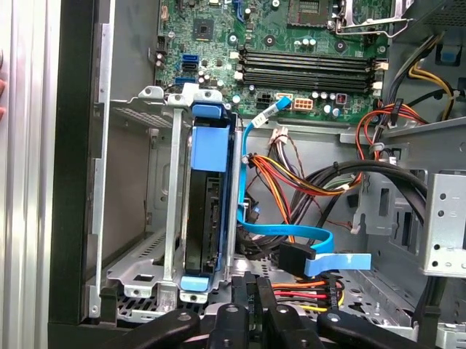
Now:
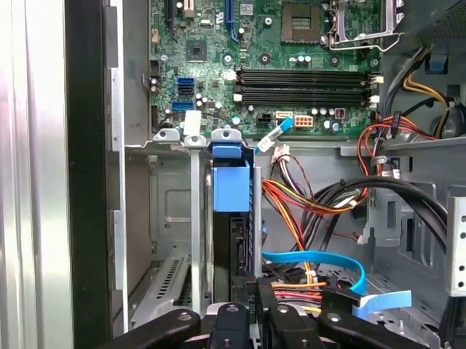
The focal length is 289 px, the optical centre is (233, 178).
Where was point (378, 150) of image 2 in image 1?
[378, 138]
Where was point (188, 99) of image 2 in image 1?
[192, 76]
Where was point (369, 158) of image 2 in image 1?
[368, 146]
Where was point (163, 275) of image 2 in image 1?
[151, 241]
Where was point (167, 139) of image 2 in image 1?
[151, 96]
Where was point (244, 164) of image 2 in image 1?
[225, 126]
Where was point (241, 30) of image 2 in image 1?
[247, 11]
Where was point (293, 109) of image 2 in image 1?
[294, 92]
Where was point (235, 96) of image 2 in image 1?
[236, 74]
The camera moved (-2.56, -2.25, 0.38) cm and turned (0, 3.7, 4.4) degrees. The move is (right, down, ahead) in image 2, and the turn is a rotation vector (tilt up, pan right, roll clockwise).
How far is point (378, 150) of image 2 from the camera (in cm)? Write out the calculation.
Match in image 1: (378, 138)
Lens distortion: small
Without the rotation = (378, 138) rotated by (0, -3.7, -4.4) degrees = (352, 129)
Shift in x = 352 - 378 = -26 px
Pixels from centre = 352 - 233 = 119 px
Depth = (focal length * move right - pixels from centre * move ahead) / shift = (289 * (-2.56) - 119 * 0.38) / (-26) = (-739.84 - 45.22) / (-26) = -785.06 / (-26) = 30.2 cm
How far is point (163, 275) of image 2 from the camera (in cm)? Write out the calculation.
Match in image 1: (151, 241)
Lens distortion: small
Without the rotation = (151, 241) rotated by (0, -3.7, -4.4) degrees = (136, 249)
Shift in x = 136 - 163 = -27 px
Pixels from centre = 136 - 233 = -97 px
Depth = (focal length * move right - pixels from centre * move ahead) / shift = (289 * (-2.56) - (-97) * 0.38) / (-27) = (-739.84 - (-36.86)) / (-27) = -702.98 / (-27) = 26.0 cm
